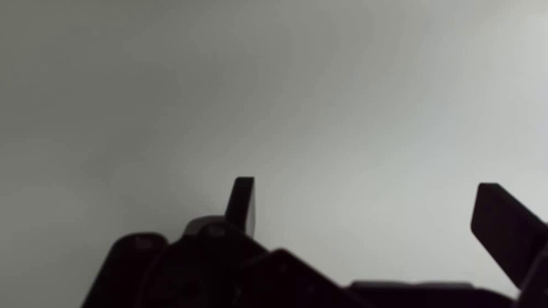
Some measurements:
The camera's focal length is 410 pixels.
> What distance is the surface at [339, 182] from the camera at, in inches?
~20.9 inches
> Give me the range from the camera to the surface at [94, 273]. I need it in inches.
~24.7 inches
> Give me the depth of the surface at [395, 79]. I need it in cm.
~48.1 centimeters
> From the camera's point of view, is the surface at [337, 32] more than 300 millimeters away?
yes
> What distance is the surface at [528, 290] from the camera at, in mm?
~85 millimeters
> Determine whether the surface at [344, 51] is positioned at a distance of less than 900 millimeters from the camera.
yes
